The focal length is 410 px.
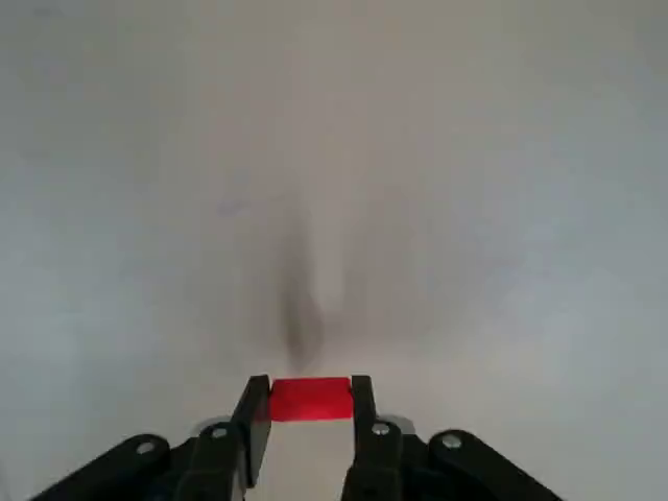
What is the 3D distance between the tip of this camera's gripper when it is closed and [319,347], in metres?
0.034

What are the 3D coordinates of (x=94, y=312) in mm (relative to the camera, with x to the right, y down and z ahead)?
(-111, 28, 185)

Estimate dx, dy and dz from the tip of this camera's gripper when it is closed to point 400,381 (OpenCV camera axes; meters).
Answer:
(0.039, 0.007, 0.036)

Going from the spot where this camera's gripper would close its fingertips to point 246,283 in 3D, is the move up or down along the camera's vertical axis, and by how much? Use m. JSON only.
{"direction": "up", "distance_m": 0.041}

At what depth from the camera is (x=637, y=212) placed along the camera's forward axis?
0.567ft

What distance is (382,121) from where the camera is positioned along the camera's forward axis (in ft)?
0.544

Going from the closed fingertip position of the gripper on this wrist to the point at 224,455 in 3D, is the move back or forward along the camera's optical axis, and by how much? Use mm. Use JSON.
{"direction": "back", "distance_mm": 58}

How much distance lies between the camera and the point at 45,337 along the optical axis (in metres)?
0.188

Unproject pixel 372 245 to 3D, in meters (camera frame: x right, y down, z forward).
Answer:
(0.016, -0.003, 0.178)

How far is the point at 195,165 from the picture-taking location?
0.559 ft

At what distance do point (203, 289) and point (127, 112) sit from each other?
0.081 meters

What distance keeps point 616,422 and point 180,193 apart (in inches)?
9.10

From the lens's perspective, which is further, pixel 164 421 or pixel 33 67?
pixel 164 421

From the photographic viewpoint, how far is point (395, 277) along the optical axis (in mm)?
181

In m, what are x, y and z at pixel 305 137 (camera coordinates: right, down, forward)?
(-0.012, -0.048, 0.168)

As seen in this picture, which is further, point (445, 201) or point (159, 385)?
point (159, 385)

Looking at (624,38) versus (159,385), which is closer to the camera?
(624,38)

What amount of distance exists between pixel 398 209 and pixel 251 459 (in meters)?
0.110

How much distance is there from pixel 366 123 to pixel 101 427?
193 mm

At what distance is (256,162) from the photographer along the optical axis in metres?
0.170

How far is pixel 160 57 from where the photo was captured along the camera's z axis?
161 mm

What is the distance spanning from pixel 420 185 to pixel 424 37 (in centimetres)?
5.8

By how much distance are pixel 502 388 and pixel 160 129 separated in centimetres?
19.3

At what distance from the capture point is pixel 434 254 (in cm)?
17.8

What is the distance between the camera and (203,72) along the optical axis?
0.162m
